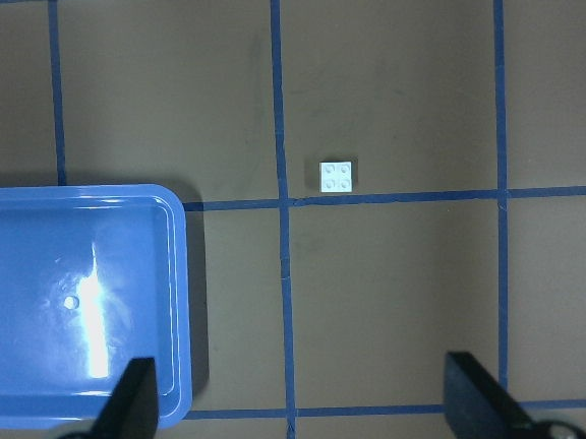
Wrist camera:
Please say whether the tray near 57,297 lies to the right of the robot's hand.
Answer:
nope
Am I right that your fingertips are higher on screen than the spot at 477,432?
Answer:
yep
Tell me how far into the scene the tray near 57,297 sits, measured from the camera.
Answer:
about 534 mm
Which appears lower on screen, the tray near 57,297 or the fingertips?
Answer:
the fingertips
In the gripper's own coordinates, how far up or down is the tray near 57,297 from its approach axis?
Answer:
down by 99 mm
